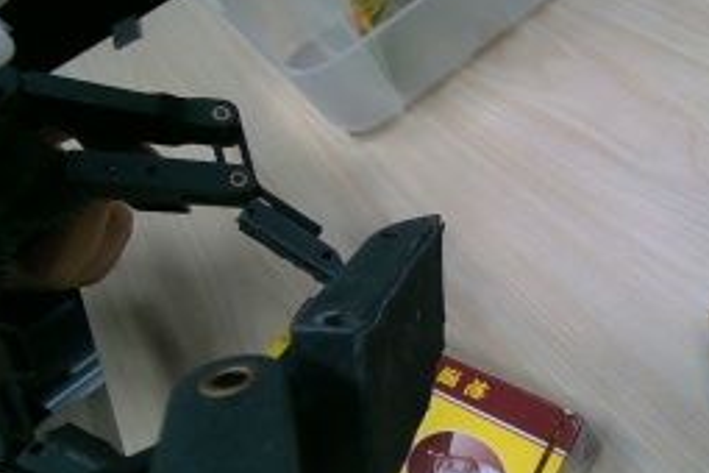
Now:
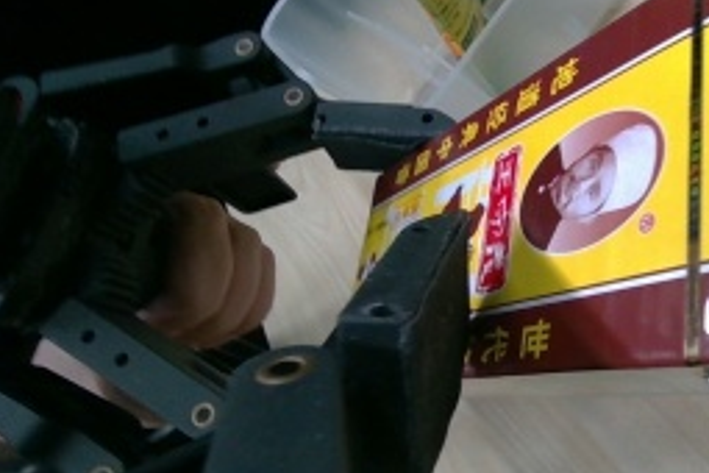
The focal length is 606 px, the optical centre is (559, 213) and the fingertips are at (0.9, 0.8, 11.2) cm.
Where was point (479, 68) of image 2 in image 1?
[382, 47]
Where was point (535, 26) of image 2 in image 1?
[437, 27]
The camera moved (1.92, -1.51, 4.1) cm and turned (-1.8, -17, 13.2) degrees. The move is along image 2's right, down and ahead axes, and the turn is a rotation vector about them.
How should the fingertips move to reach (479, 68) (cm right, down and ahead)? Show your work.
Match in image 1: (382, 47)
Lens distortion: small
Corrected for the turn = (382, 47) rotated by (1.8, 17, -13.2) degrees = (531, 58)
Parallax in x = 531 - 479 = 52 px
Pixels from centre = 531 - 559 = -28 px
Depth = (focal length * move right - pixels from centre * move ahead) / parallax = (606 * 1.92 - (-28) * 4.1) / 52 = (1163.52 - (-114.8)) / 52 = 1278.32 / 52 = 24.6 cm
Right of the camera = (x - centre x) * depth / focal length = (479 - 559) * 24.6 / 606 = -3.2 cm
Down from the camera = (y - centre y) * depth / focal length = (68 - 213) * 24.6 / 606 = -5.9 cm
Offset = (right, down, depth) - fingertips = (-3.2, -5.9, 24.6) - (0.9, 0.8, 11.2) = (-4.1, -6.7, 13.4) cm
Between the fingers? no
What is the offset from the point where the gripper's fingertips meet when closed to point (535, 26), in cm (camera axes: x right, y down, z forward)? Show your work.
Match in image 1: (437, 27)
Lens distortion: small
Corrected for the turn = (437, 27) rotated by (1.8, 17, -13.2) degrees = (576, 23)
Parallax in x = 576 - 535 = 41 px
Pixels from centre = 576 - 559 = 17 px
Depth = (focal length * move right - pixels from centre * move ahead) / parallax = (606 * 1.92 - 17 * 4.1) / 41 = (1163.52 - 69.7) / 41 = 1093.82 / 41 = 26.7 cm
Right of the camera = (x - centre x) * depth / focal length = (535 - 559) * 26.7 / 606 = -1.1 cm
Down from the camera = (y - centre y) * depth / focal length = (26 - 213) * 26.7 / 606 = -8.2 cm
Offset = (right, down, depth) - fingertips = (-1.1, -8.2, 26.7) - (0.9, 0.8, 11.2) = (-2.0, -9.0, 15.5) cm
Between the fingers? no
